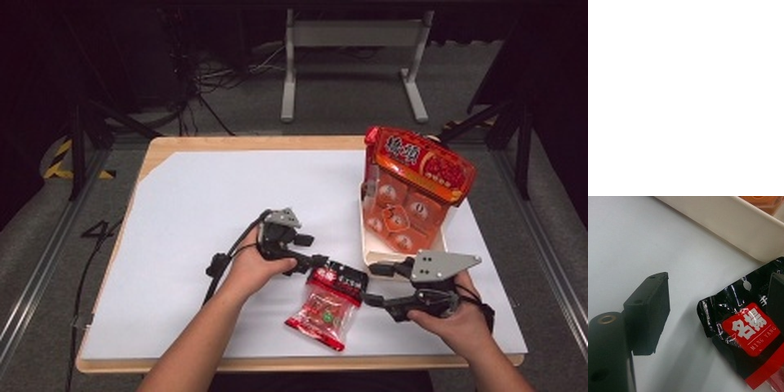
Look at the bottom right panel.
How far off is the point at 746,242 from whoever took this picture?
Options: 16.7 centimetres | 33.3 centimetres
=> 16.7 centimetres
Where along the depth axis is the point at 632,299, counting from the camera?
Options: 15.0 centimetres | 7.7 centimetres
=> 7.7 centimetres
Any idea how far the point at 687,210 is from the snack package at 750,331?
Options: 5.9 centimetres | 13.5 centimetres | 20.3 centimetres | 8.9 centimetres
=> 13.5 centimetres
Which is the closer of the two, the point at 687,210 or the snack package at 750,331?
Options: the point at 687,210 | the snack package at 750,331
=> the snack package at 750,331
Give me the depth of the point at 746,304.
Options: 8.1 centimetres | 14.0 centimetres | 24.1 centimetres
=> 14.0 centimetres
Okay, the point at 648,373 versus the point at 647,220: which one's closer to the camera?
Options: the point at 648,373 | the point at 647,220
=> the point at 648,373
